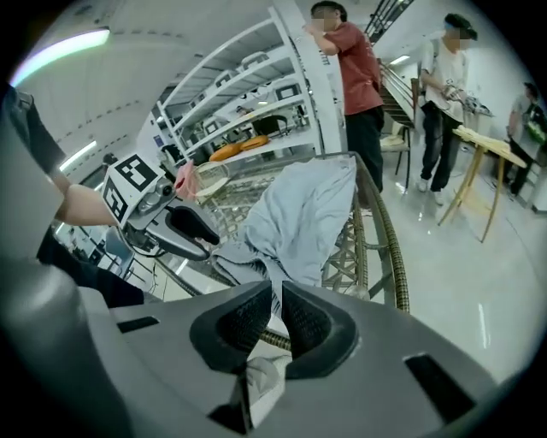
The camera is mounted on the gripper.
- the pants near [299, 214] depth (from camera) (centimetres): 24
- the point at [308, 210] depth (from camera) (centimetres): 24
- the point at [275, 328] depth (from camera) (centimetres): 12
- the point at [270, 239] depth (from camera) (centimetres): 21
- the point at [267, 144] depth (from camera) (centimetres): 148
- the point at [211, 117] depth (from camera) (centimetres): 141
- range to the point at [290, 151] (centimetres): 201
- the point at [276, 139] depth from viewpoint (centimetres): 162
